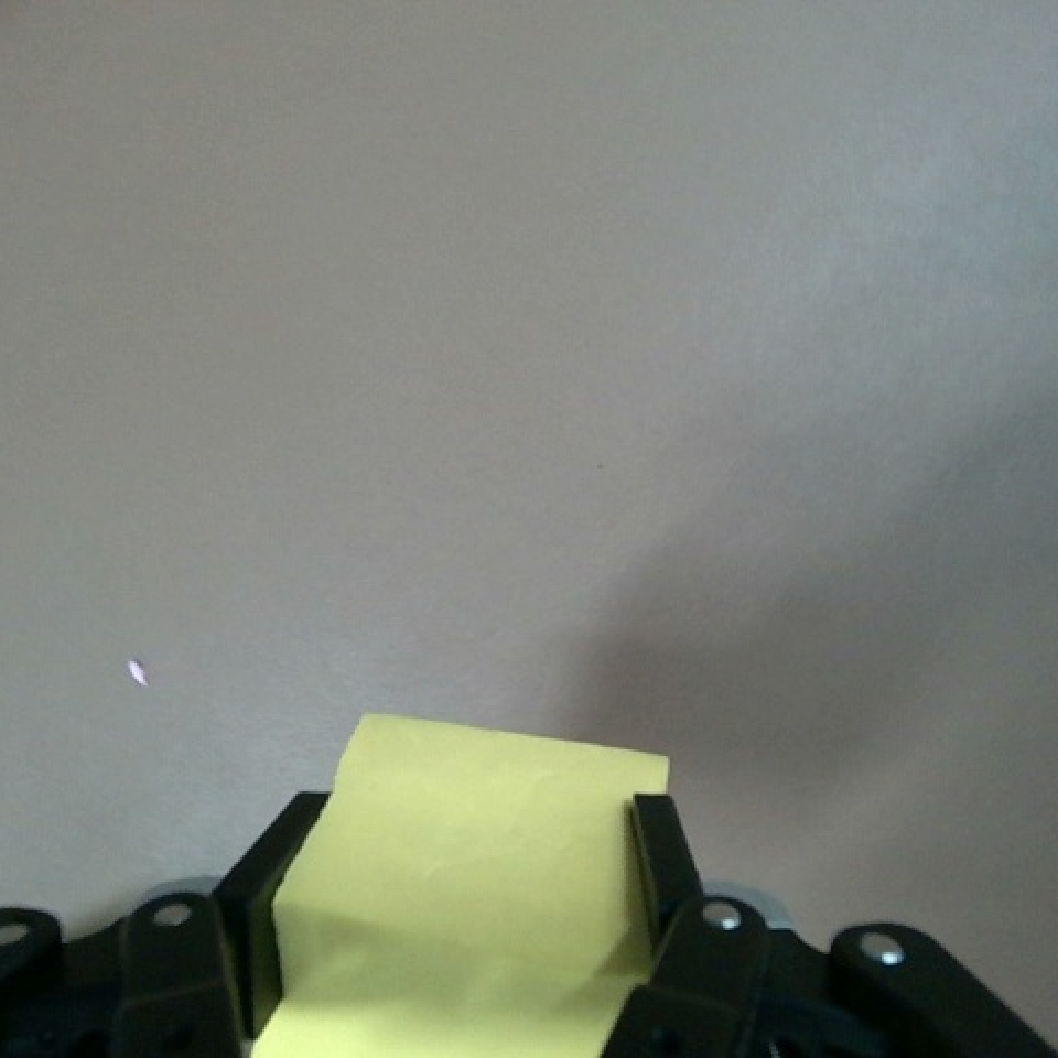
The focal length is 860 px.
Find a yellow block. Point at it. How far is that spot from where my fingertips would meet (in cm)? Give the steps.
Where the fingertips would meet: pixel (480, 861), depth ~ 16.4 cm
Yellow block: pixel (472, 893), depth ~ 12.3 cm
Forward = object depth - fingertip depth = 12.3 - 16.4 = -4.1 cm
Right of the fingertips ~ 0.1 cm
Down from the fingertips ~ -1.1 cm
Straight-line distance = sqrt(forward**2 + right**2 + down**2) = sqrt((-4.1)**2 + 0.1**2 + (-1.1)**2) = 4.2 cm
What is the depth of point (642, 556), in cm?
27.7
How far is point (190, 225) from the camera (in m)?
0.302
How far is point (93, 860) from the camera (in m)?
0.294
